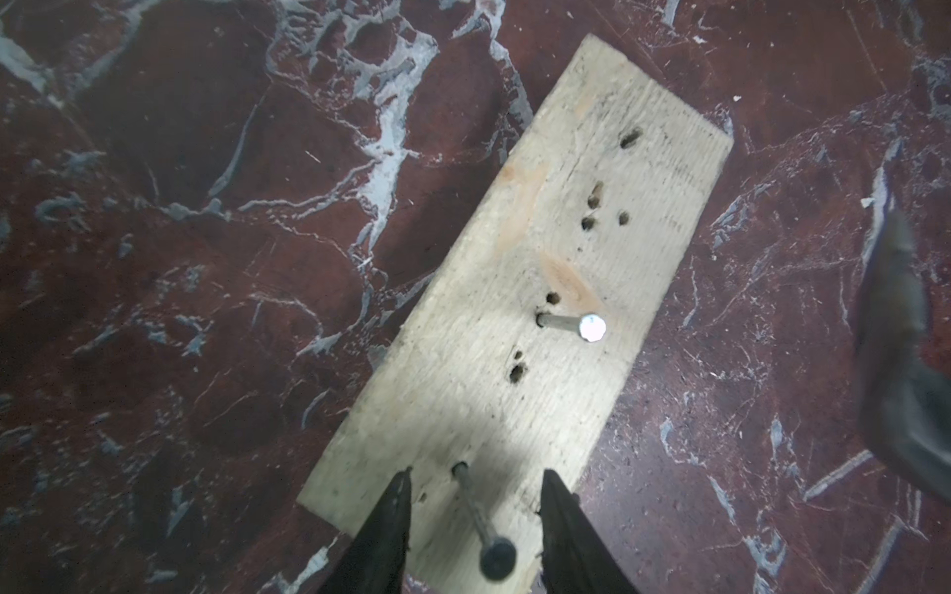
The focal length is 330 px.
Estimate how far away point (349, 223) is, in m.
0.156
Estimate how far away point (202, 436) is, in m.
0.136
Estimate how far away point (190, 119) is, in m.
0.152
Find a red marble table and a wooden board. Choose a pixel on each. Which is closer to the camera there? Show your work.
Red marble table: at (180, 258), depth ≈ 14.3 cm
Wooden board: at (463, 359), depth ≈ 11.7 cm
Comparison: 11.7 < 14.3
Closer: wooden board
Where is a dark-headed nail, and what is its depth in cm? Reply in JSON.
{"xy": [497, 559], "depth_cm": 6.8}
